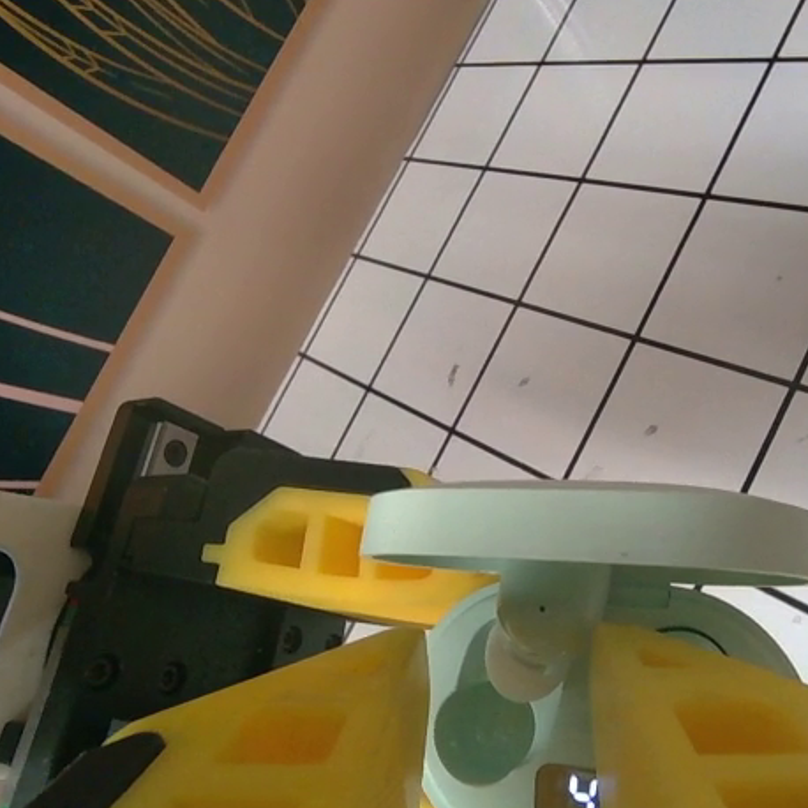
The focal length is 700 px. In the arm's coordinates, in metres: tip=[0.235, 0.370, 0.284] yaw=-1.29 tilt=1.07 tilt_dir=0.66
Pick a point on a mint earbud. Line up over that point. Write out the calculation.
Mint earbud: pixel (524, 651)
Spot straight below the gripper: (524, 664)
Error right in the picture ≈ 0.000 m
Error up in the picture ≈ 0.002 m
Picture right, in the arm's axes = (cos(yaw), sin(yaw)) = (cos(-1.29), sin(-1.29)) = (0.277, -0.961)
Picture up, in the arm's axes = (-sin(yaw), cos(yaw)) = (0.961, 0.277)
Move = error right * picture right + error up * picture up = 0.000 * (0.277, -0.961) + 0.002 * (0.961, 0.277) = (0.002, 0.001) m
New position = tip + move = (0.235, 0.370) + (0.002, 0.001) = (0.237, 0.371) m
Distance to move = sqrt(0.002^2 + 0.001^2) = 0.002 m
Lined up before the move (within 0.02 m)? 0.002 < 0.02, so yes
